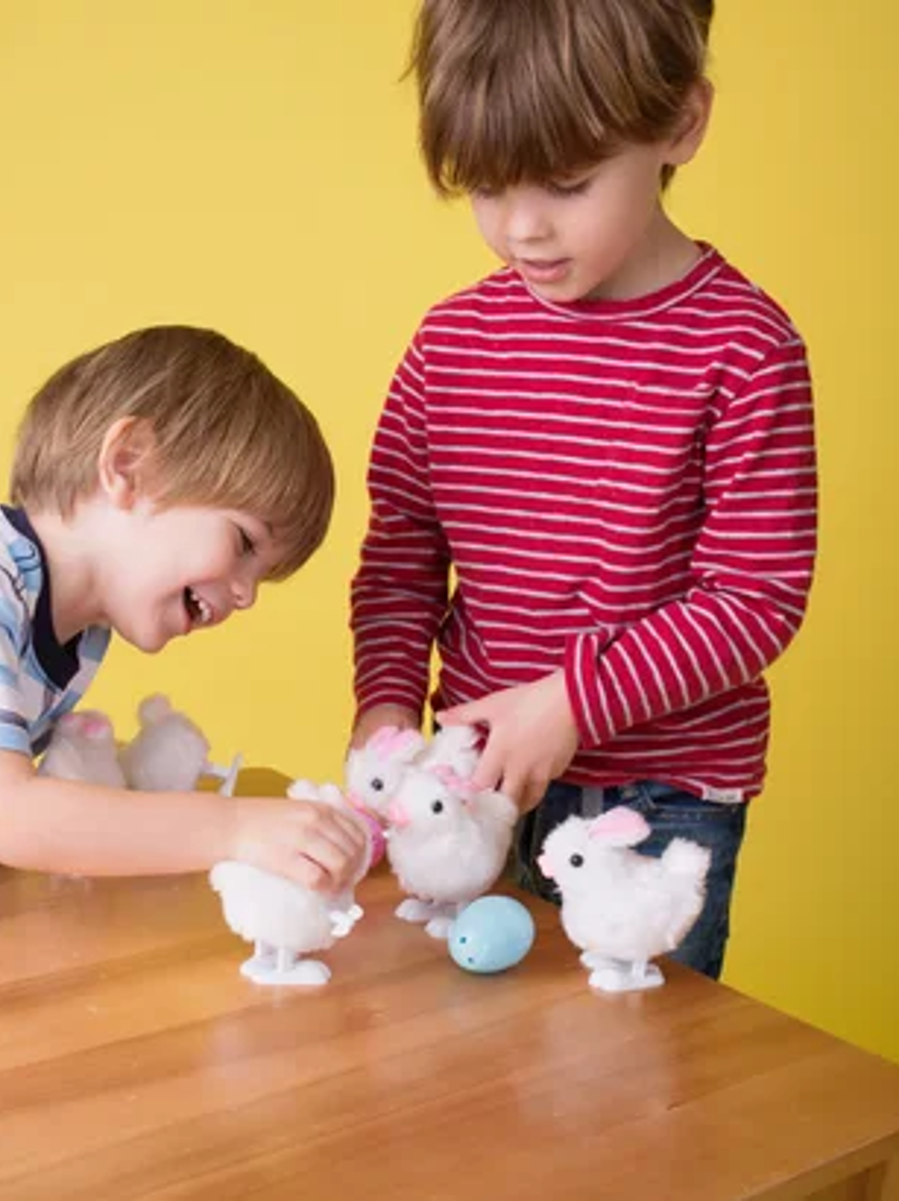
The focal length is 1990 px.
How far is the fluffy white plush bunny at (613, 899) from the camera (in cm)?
104.2
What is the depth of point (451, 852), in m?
1.10
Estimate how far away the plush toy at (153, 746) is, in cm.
124.3
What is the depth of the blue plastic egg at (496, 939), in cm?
104.4
